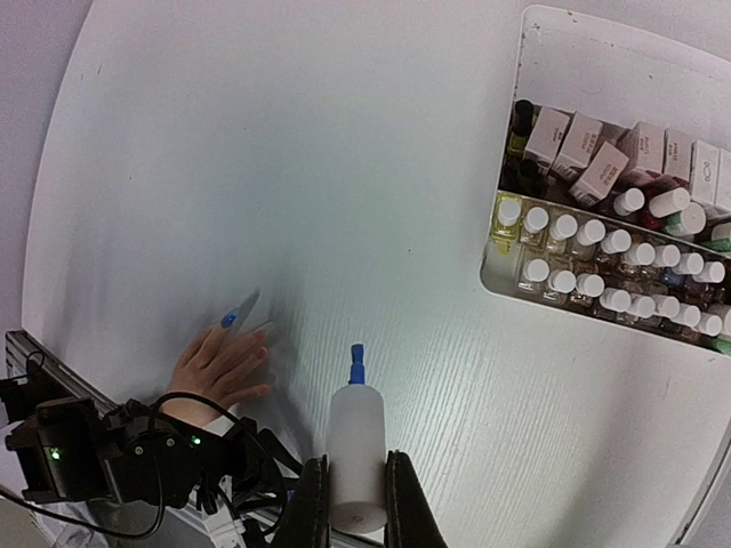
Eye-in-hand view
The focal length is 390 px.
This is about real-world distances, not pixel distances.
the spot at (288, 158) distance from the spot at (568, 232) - 276 millimeters
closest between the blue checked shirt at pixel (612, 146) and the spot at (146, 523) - can't see any blue checked shirt
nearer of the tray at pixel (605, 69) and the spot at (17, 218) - the tray at pixel (605, 69)
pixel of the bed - not in this picture
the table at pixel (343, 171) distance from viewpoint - 370 millimeters
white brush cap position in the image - (356, 428)
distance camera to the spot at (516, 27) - 311 millimeters
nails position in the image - (230, 321)
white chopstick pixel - not in view
